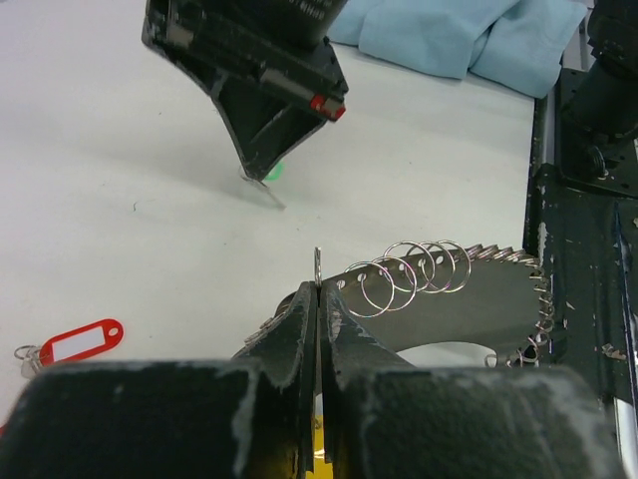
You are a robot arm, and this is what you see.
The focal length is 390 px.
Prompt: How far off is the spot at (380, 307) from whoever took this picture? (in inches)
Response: 6.8 in.

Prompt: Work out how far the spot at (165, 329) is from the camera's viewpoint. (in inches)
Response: 10.1 in.

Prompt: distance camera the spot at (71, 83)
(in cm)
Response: 42.0 cm.

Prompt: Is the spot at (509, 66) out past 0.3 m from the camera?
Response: Yes.

